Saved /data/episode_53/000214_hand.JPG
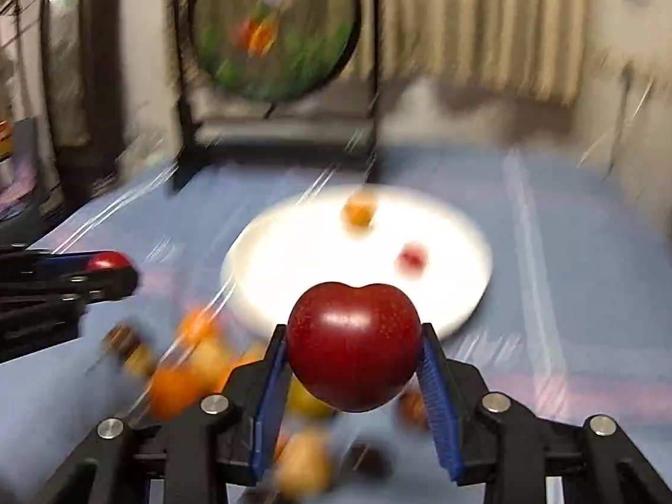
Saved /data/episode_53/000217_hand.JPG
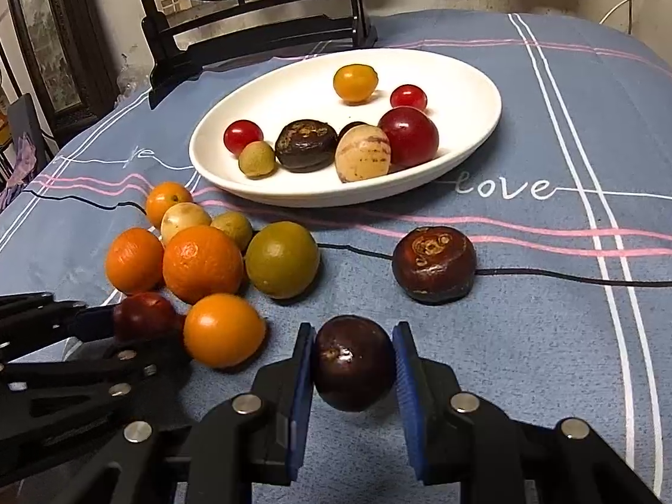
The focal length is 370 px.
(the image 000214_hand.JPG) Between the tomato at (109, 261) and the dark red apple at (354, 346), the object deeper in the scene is the tomato.
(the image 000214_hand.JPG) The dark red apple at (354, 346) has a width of 0.039 m.
